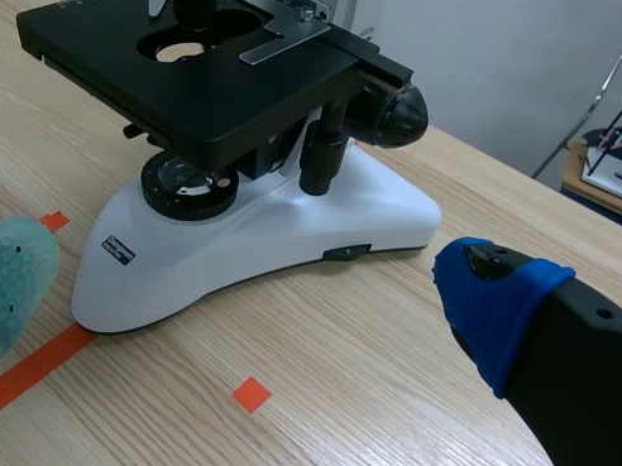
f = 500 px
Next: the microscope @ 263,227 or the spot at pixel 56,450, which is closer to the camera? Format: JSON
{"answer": "spot at pixel 56,450"}
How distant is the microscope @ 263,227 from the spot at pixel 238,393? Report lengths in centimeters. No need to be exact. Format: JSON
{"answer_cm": 11}
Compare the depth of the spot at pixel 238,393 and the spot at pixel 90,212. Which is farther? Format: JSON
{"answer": "spot at pixel 90,212"}
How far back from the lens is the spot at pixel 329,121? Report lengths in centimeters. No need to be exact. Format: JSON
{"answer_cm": 30}
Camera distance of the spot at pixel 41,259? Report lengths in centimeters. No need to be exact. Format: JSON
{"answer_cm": 10}
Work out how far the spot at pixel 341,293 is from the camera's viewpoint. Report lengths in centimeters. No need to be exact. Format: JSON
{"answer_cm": 40}
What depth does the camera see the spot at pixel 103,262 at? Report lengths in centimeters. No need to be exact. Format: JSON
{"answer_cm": 31}
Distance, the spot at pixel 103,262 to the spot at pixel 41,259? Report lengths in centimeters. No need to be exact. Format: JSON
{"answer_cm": 22}
